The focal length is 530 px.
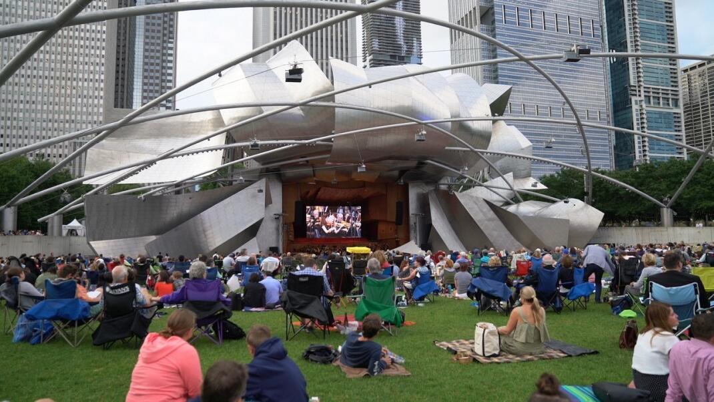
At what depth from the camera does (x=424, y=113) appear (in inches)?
1104

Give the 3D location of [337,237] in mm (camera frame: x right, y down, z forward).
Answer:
(-1491, 2754, 39938)

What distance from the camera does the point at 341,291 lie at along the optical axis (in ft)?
38.9

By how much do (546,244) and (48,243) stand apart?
29.0 metres

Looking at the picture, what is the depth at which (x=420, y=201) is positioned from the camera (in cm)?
3678

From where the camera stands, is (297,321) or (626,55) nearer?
(297,321)

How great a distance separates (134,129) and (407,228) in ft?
62.2

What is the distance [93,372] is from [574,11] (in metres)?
85.2

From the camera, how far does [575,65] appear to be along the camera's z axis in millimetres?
67938

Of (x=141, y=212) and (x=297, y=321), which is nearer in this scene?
(x=297, y=321)

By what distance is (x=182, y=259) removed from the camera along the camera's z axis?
18000 mm

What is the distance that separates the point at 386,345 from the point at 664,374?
4.01 m

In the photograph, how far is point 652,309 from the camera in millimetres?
4383

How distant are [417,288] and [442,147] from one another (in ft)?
63.3

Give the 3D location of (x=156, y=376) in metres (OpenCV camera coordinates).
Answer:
(-1.26, 1.10, 3.31)

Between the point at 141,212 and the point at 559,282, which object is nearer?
the point at 559,282

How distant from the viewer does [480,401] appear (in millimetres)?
5004

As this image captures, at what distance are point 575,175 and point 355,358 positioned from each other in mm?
61459

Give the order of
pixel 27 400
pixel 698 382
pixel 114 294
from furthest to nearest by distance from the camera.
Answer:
pixel 114 294 → pixel 27 400 → pixel 698 382

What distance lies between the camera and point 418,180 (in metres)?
37.1

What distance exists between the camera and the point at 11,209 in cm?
3025

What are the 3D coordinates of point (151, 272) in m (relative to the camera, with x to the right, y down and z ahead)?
(-6.41, 2.24, 16.47)

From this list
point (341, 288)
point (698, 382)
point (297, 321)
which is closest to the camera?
point (698, 382)
